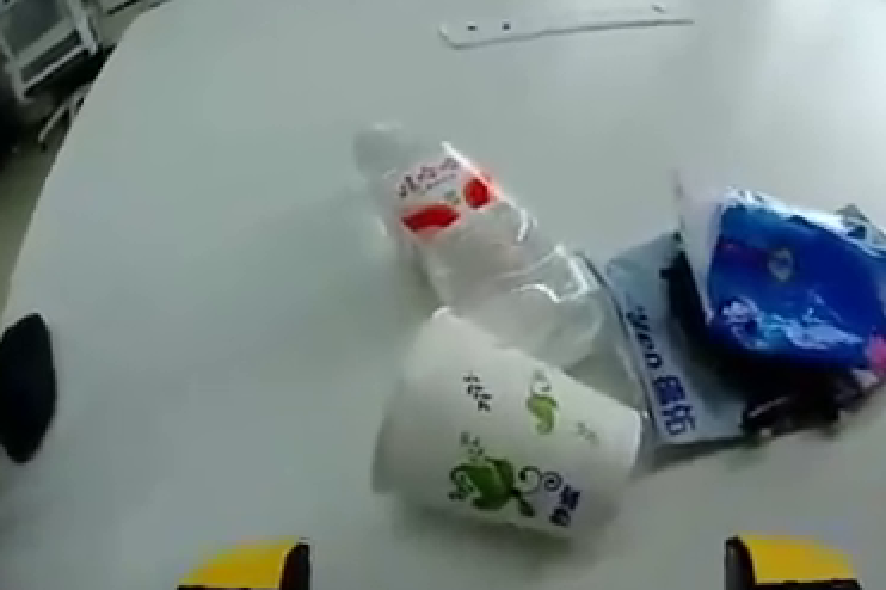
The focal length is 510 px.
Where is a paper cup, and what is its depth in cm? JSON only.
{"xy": [490, 435], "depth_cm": 15.6}
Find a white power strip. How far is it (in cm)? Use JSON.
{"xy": [474, 32], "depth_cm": 43.4}
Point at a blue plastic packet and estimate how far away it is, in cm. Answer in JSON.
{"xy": [798, 283], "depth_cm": 21.5}
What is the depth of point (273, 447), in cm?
21.0
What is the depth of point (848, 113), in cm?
39.8
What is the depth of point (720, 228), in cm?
20.9
